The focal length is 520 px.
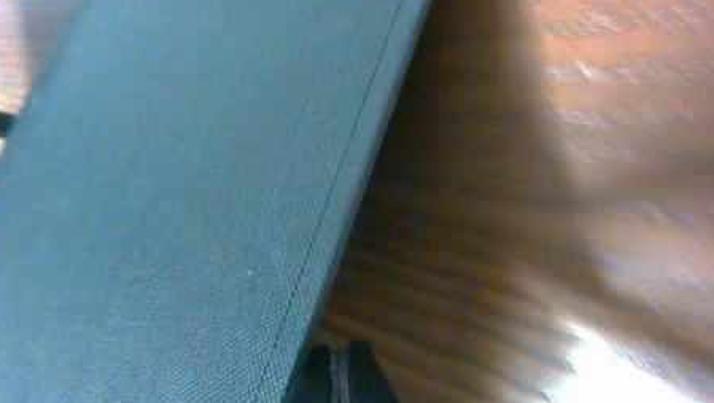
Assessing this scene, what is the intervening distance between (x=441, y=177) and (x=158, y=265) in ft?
0.221

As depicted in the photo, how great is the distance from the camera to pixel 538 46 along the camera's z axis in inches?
4.04

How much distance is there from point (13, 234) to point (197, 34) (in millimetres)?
94

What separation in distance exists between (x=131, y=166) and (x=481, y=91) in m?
0.093

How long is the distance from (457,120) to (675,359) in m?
0.061

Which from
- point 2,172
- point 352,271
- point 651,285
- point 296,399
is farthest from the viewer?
point 2,172

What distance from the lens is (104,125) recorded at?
15.8 cm

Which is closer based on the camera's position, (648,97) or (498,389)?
(648,97)

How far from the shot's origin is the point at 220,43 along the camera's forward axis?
135 millimetres

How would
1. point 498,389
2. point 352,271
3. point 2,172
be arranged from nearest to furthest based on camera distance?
point 498,389 → point 352,271 → point 2,172

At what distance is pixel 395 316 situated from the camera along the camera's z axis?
132mm

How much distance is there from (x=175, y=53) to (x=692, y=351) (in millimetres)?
142

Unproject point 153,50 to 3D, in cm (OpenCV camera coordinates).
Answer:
(-6.4, -4.7, 15.8)

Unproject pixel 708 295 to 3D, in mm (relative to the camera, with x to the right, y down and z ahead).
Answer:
(59, 16, 89)

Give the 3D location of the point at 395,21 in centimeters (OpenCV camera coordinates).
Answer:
(0.7, -3.5, 10.0)

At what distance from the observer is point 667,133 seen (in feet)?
0.296

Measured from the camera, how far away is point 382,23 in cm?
10.2

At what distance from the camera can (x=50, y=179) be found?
6.55 inches

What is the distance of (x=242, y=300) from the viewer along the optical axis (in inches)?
3.74

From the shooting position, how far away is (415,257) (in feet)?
0.415

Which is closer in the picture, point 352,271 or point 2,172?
point 352,271

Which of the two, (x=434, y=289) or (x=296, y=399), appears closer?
(x=296, y=399)

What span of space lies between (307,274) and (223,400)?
2.6 cm
